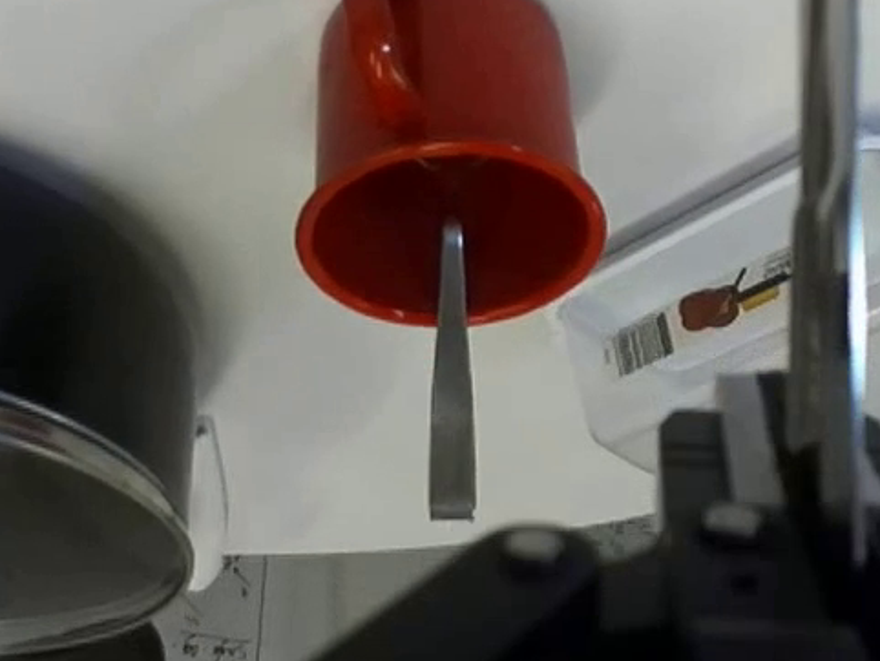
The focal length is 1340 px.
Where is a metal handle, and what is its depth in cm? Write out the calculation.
Position in the image: (451, 404)
Edge pixels: (452, 229), (452, 519)
Size in the image = 519 - 229 = 290 px
True size ≈ 9.2 cm
Depth = focal length · true size / size in the image = 1340 · 9.2 / 290 = 42.5 cm
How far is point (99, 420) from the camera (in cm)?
43.0
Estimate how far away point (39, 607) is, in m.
0.501
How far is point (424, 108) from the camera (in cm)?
36.0
